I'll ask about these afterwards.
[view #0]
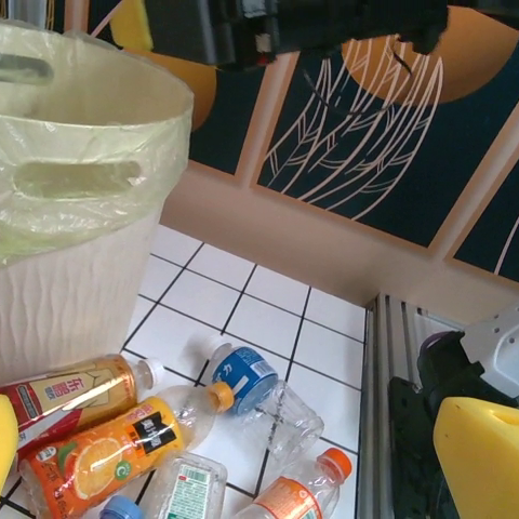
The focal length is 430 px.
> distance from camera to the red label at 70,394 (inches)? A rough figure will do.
15 in
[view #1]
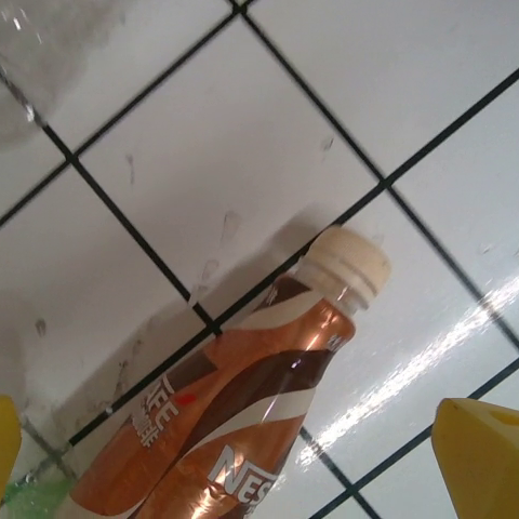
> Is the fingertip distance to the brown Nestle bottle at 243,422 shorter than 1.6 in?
no
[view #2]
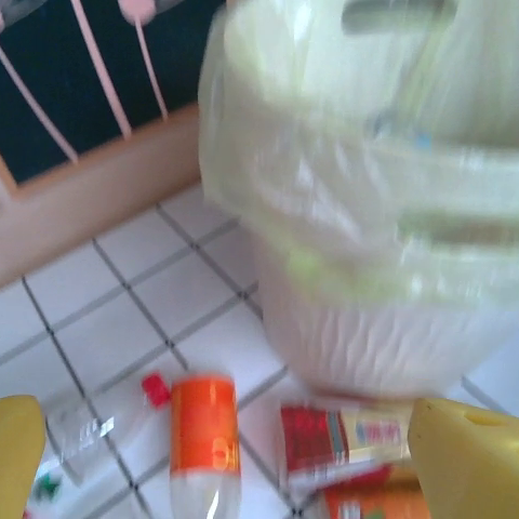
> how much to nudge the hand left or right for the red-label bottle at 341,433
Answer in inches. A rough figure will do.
right by 4 in
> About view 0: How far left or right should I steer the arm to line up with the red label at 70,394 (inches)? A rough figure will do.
left by 5 in
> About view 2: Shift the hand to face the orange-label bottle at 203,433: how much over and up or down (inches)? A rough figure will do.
left by 1 in and down by 8 in
